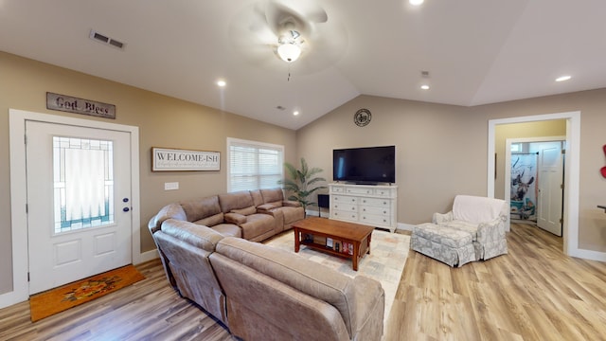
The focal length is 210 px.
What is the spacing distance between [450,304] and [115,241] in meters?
4.23

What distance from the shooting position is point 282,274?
120 centimetres

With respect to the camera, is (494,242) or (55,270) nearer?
(55,270)

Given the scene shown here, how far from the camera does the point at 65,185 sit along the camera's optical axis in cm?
250

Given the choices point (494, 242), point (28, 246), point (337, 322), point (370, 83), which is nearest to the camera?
point (337, 322)

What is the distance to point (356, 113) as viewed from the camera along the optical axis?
5.18m

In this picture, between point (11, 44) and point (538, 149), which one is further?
point (538, 149)

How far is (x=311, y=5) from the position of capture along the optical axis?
6.73ft

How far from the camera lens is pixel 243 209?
420cm

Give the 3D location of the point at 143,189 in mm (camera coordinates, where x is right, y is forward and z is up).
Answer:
(-2425, 3125, -295)

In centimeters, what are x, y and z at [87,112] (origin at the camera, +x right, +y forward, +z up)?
(-274, 261, 74)

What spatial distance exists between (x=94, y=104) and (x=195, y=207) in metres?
1.89

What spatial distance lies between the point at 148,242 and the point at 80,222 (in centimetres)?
85

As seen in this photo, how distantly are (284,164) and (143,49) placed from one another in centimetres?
379

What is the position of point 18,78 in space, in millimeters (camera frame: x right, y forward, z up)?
(-3030, 2189, 983)

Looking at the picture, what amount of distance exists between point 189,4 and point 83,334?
10.3 feet

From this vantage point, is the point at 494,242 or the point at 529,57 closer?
the point at 529,57

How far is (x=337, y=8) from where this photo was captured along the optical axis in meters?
2.10

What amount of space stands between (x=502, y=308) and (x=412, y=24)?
3010 millimetres

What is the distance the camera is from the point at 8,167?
2145 mm

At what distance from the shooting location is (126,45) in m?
2.31

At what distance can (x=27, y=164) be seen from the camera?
2.25 metres

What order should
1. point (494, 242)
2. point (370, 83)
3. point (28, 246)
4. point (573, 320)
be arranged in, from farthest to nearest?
point (370, 83)
point (494, 242)
point (28, 246)
point (573, 320)
